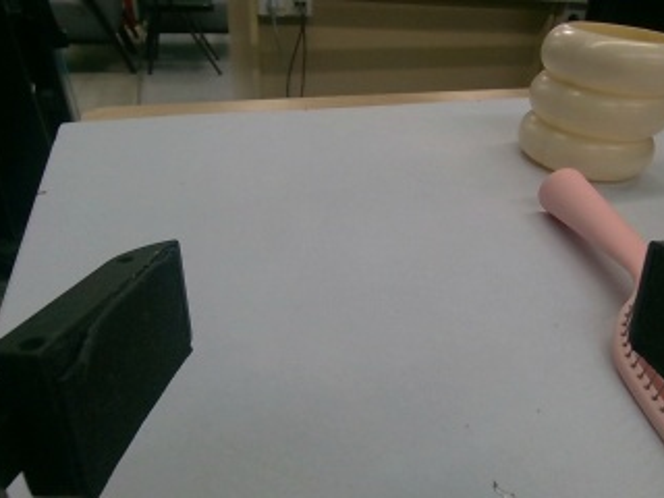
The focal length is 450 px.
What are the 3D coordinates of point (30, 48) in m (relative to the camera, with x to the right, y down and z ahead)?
(-0.800, -0.533, 1.246)

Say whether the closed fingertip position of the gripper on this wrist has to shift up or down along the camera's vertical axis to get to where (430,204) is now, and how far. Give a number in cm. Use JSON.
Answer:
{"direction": "up", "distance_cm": 3.7}

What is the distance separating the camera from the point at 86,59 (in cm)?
329.3

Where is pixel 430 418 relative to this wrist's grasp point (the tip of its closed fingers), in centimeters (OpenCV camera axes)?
(1.9, 5.4, 4.9)

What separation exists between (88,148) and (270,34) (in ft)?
4.275

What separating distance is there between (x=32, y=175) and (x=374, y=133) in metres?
1.200

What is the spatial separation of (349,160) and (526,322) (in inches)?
7.51

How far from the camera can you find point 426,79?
5.607ft

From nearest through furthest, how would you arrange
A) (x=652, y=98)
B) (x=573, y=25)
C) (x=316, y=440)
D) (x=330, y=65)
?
(x=316, y=440) < (x=652, y=98) < (x=573, y=25) < (x=330, y=65)

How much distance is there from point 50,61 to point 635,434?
152.8 centimetres

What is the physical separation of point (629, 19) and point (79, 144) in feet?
5.050

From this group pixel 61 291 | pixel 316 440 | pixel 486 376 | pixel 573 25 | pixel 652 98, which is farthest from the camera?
pixel 573 25

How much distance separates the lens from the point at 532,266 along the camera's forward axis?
242 millimetres

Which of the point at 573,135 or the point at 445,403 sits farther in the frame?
the point at 573,135

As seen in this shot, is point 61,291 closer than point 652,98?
Yes

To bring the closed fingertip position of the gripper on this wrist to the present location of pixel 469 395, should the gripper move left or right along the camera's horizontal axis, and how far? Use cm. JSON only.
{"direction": "right", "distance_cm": 3.6}

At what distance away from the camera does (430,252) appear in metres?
0.249

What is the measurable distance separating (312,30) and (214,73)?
1.781m

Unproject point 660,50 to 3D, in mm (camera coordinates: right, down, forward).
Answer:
(215, -130, 278)

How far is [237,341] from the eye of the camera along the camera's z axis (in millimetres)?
189

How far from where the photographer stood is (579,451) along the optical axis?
152 mm

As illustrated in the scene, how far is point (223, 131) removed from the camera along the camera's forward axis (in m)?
0.381

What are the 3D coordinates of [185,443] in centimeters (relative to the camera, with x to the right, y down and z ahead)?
(-4.8, 6.4, 15.1)

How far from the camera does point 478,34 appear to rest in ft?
5.426

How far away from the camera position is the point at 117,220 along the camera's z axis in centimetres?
26.3

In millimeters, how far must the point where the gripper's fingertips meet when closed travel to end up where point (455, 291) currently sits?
118

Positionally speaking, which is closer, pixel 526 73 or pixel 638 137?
pixel 638 137
